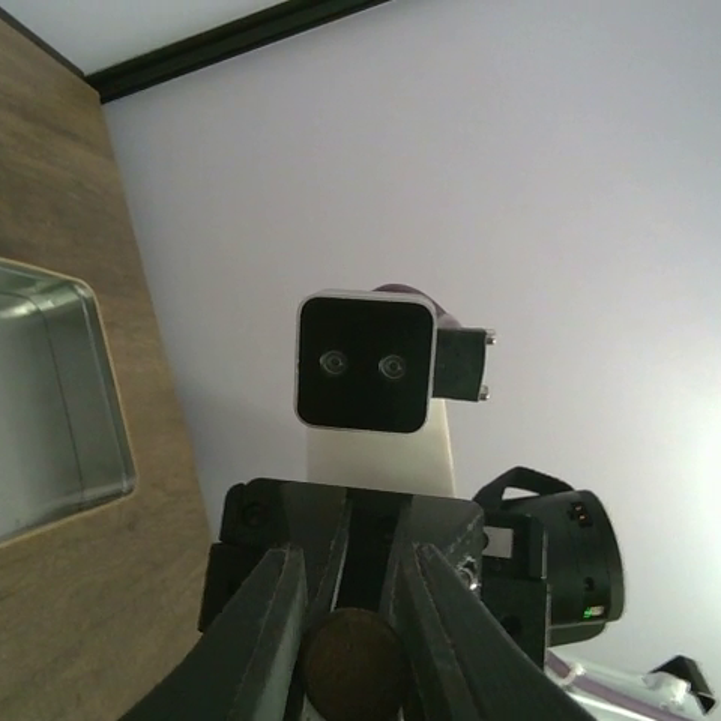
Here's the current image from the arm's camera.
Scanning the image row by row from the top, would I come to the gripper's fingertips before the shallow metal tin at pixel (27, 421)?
No.

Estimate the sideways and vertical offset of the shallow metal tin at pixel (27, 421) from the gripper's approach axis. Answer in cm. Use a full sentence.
To line the gripper up with the shallow metal tin at pixel (27, 421) in its own frame, it should move 25 cm left and 16 cm down.

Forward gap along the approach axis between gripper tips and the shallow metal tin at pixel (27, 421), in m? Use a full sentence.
The axial distance from the jaws to the shallow metal tin at pixel (27, 421) is 0.32 m.

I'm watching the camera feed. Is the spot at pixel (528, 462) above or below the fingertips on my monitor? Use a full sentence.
In the frame, the spot at pixel (528, 462) is above the fingertips.

